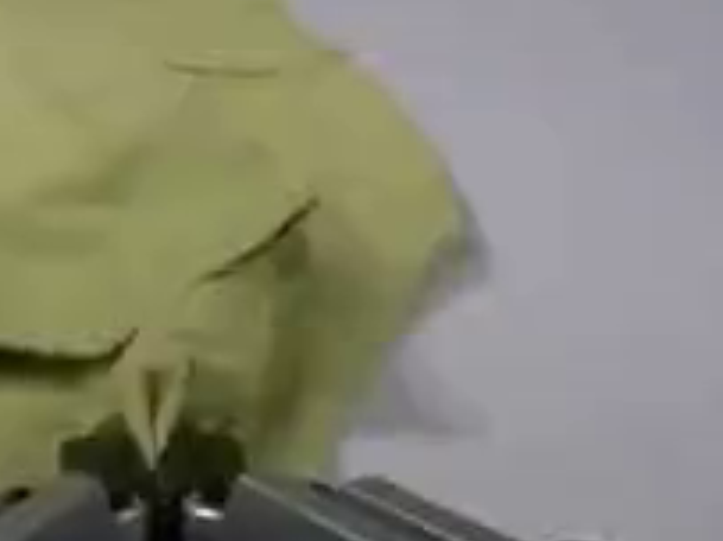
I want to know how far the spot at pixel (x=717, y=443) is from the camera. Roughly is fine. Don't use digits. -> two hundred ninety millimetres
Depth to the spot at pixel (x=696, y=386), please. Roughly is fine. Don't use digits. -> three hundred six millimetres
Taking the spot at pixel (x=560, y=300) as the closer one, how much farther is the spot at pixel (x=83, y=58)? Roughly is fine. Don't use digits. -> fifty-eight millimetres
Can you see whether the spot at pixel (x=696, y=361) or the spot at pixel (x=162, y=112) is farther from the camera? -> the spot at pixel (x=162, y=112)
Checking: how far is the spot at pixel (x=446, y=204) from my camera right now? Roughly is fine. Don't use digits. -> three hundred fifty-three millimetres
